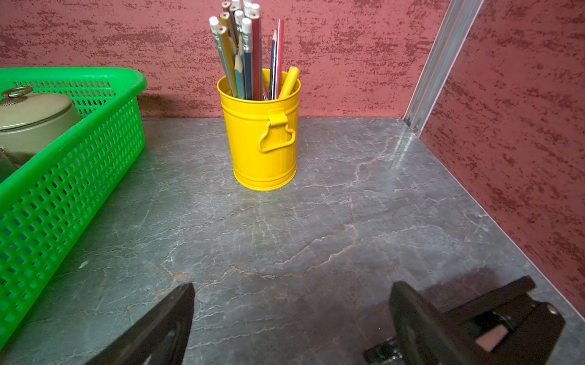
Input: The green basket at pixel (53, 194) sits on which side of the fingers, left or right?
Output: Left!
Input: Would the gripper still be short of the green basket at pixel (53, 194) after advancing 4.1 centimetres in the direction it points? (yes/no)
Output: yes
